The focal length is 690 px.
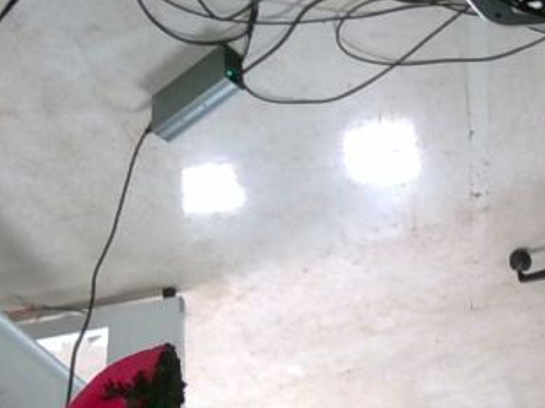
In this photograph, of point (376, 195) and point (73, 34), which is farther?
point (376, 195)

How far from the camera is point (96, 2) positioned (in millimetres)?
1276

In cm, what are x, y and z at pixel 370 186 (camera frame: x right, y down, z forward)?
(25.2, -4.5, 174.7)

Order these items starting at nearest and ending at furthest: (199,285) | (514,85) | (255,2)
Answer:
(255,2) < (514,85) < (199,285)

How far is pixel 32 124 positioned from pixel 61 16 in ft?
0.971

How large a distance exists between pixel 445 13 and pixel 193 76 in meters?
0.504

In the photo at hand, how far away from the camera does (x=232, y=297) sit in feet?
7.050

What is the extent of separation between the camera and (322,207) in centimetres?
180.6

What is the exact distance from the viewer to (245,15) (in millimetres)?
1310

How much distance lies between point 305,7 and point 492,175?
0.737 m

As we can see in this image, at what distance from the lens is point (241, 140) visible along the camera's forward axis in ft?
5.193

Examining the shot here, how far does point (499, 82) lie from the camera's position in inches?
58.11

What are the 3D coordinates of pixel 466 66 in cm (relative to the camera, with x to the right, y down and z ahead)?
(41.2, -29.5, 143.2)

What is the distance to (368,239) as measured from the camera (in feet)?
6.369

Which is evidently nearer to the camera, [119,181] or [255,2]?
[255,2]

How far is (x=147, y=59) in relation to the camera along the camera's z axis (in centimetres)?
138.6

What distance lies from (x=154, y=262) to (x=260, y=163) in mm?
495

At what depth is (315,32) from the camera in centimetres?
134.7

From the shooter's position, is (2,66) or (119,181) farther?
(119,181)

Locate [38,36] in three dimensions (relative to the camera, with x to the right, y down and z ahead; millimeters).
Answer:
(-420, -305, 1328)

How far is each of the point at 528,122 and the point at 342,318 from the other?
1.013m

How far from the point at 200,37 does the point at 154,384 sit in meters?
1.307

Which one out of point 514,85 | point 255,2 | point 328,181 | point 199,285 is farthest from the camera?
point 199,285
